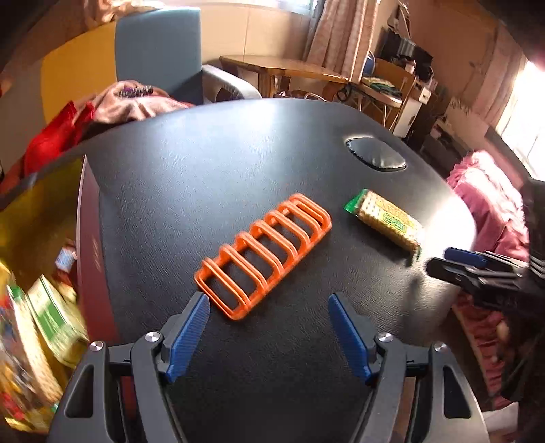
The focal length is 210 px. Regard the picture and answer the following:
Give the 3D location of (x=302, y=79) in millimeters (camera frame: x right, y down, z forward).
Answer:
(259, -1187, 1225)

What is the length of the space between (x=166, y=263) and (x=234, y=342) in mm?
91

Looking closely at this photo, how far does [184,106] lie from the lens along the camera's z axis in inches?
17.44

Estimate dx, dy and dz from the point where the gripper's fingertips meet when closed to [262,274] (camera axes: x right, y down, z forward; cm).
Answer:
(-0.4, -0.3, 4.9)

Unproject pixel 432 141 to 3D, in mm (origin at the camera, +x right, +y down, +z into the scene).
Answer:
(1799, -1051, 1587)

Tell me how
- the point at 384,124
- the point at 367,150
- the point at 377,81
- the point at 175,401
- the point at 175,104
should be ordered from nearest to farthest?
the point at 175,401 < the point at 367,150 < the point at 175,104 < the point at 377,81 < the point at 384,124

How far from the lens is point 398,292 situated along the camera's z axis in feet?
0.605

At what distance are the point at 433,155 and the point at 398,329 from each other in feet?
8.213

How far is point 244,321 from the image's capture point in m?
0.154

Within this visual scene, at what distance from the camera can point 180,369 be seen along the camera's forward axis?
67 mm

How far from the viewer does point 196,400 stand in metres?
0.112

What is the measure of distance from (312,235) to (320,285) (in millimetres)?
49

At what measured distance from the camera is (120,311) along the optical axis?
0.455ft

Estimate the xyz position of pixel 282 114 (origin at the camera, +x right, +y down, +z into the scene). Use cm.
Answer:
(3.1, -25.9, 38.6)

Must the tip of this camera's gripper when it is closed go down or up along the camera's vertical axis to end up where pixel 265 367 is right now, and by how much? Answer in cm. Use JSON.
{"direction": "down", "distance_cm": 6.2}

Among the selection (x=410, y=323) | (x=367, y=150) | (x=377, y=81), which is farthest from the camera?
(x=377, y=81)

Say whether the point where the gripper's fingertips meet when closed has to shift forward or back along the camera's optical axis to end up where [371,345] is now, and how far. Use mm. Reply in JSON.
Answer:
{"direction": "back", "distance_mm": 63}

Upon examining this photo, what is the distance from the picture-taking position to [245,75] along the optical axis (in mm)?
976

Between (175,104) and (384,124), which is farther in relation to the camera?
(384,124)

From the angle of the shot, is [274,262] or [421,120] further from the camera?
[421,120]

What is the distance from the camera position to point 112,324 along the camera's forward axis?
0.128m

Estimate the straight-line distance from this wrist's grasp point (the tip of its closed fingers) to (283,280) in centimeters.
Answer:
5.0

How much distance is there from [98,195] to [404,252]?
39.3cm

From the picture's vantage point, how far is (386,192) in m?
0.282

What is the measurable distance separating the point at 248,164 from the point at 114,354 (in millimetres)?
255

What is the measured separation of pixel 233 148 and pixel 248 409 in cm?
31.1

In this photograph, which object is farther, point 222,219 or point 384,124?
point 384,124
